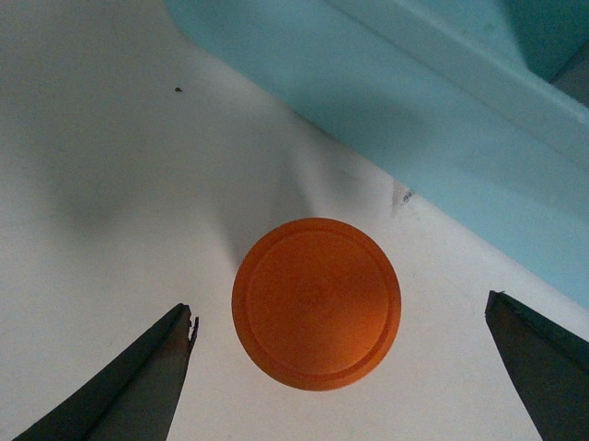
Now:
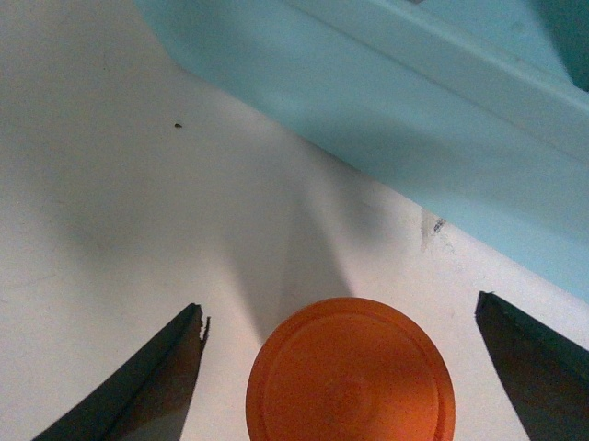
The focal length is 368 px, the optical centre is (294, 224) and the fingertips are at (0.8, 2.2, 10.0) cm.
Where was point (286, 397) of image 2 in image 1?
[266, 291]
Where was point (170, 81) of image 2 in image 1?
[173, 48]
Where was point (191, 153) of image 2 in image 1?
[189, 116]
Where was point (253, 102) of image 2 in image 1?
[250, 73]
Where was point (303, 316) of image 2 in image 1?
[287, 229]
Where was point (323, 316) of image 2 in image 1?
[304, 230]
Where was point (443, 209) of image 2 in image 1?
[412, 180]
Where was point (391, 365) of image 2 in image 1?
[355, 276]
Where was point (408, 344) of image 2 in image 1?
[369, 261]
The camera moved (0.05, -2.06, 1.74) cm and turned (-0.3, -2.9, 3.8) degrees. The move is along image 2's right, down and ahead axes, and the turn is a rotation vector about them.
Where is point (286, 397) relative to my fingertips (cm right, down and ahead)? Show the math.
Match in image 1: (266, 291)
Lens distortion: small
With the camera's turn undone = (266, 291) rotated by (0.3, 2.9, -3.8) degrees = (289, 290)
Disparity in y = 290 - 397 = -107 px
Pixels from centre = 290 - 224 = 66 px
Depth = (focal length * move down - pixels from centre * move ahead) / disparity = (368 * (-2.06) - 66 * 1.74) / (-107) = (-758.08 - 114.84) / (-107) = -872.92 / (-107) = 8.2 cm
Right of the camera = (x - centre x) * depth / focal length = (286 - 294) * 8.2 / 368 = -0.2 cm
Down from the camera = (y - centre y) * depth / focal length = (397 - 224) * 8.2 / 368 = 3.9 cm
Offset = (right, down, depth) - fingertips = (-0.2, 3.9, 8.2) - (0.8, 2.2, 10.0) = (-1.0, 1.7, -1.8) cm
Is that point where the fingertips would close? yes
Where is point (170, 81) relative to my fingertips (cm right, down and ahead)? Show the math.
Match in image 1: (173, 48)
Lens distortion: small
With the camera's turn undone = (173, 48) rotated by (0.3, 2.9, -3.8) degrees = (182, 56)
Disparity in y = 56 - 81 = -25 px
Pixels from centre = 56 - 224 = -168 px
Depth = (focal length * move down - pixels from centre * move ahead) / disparity = (368 * (-2.06) - (-168) * 1.74) / (-25) = (-758.08 - (-292.32)) / (-25) = -465.76 / (-25) = 18.6 cm
Right of the camera = (x - centre x) * depth / focal length = (170 - 294) * 18.6 / 368 = -6.3 cm
Down from the camera = (y - centre y) * depth / focal length = (81 - 224) * 18.6 / 368 = -7.2 cm
Offset = (right, down, depth) - fingertips = (-6.3, -7.2, 18.6) - (0.8, 2.2, 10.0) = (-7.1, -9.4, 8.6) cm
Is that point where the fingertips would close? no
